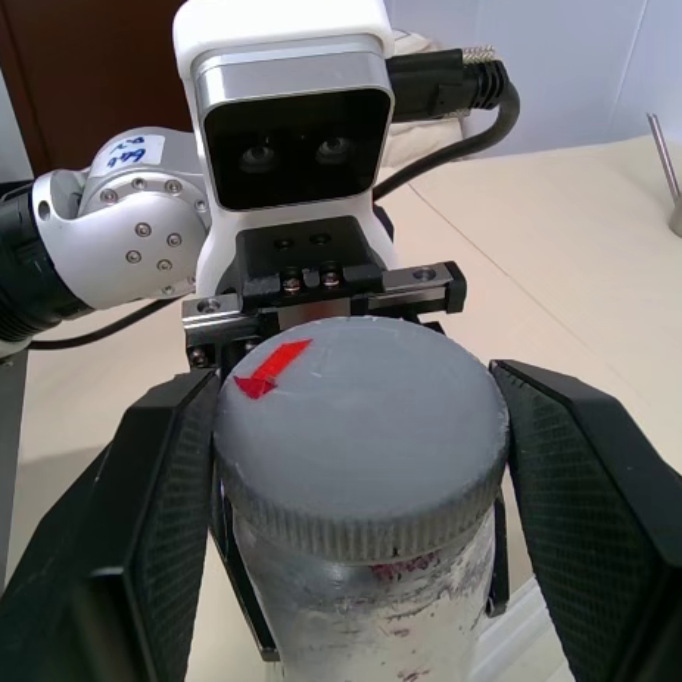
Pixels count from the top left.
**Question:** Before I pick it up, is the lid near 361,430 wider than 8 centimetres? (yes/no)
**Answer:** No

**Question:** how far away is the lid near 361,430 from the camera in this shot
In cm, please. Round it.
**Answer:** 9 centimetres

